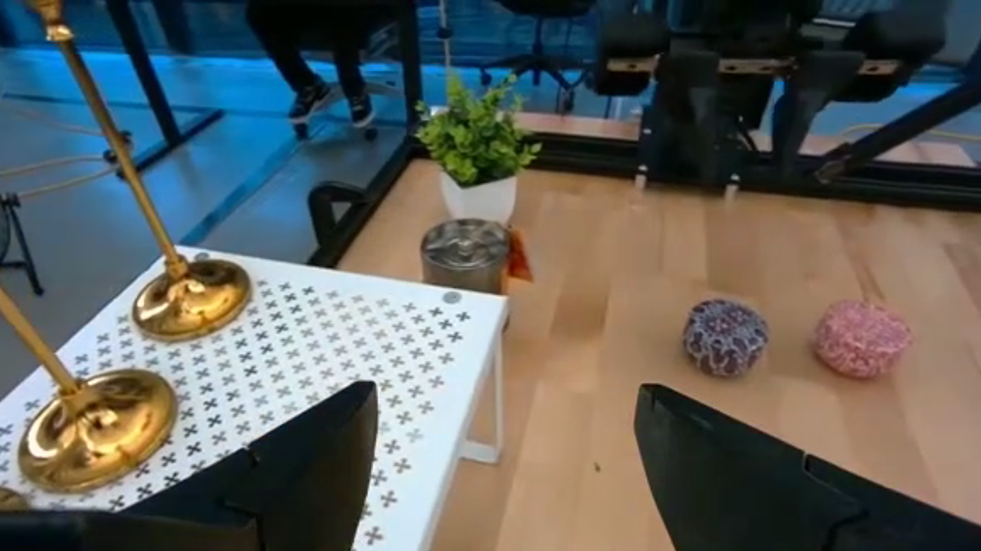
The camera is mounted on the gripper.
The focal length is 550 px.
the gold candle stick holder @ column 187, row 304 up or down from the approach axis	down
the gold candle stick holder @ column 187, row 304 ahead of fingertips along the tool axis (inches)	7.6
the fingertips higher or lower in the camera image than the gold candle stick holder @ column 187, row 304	lower
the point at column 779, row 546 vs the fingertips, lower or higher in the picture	lower
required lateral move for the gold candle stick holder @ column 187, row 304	left
